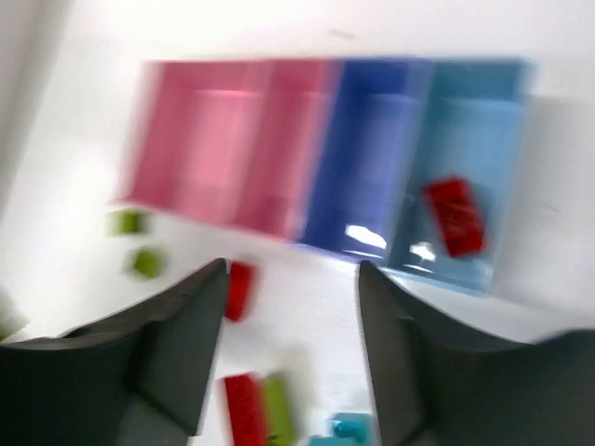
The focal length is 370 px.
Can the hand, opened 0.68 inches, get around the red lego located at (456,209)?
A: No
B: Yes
A
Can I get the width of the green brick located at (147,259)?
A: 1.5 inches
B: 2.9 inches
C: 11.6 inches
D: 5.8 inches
A
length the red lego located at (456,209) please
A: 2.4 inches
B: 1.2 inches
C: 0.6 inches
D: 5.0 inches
A
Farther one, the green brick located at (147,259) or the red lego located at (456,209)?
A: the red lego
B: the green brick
B
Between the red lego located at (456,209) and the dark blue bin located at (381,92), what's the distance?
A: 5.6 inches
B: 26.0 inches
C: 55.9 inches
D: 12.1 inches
A
